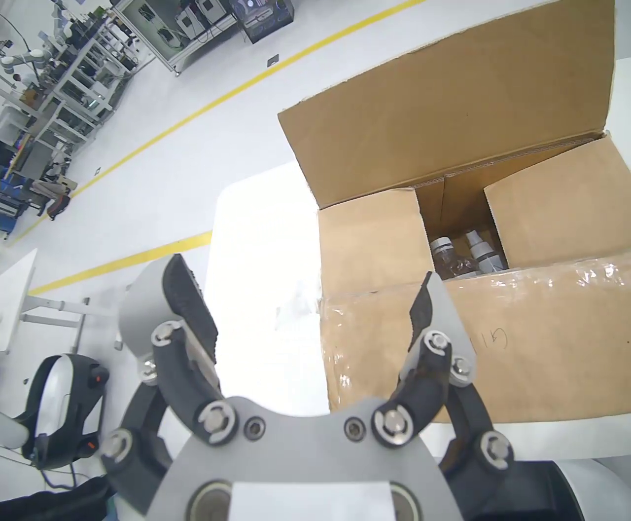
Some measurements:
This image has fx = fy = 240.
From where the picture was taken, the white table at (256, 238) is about 22.2 inches away.
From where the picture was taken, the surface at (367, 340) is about 9.2 inches away.
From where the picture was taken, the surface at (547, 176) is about 9.1 inches away.
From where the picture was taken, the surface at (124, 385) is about 57.6 inches away.
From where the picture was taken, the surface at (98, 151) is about 124.1 inches away.
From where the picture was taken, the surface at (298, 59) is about 71.2 inches away.
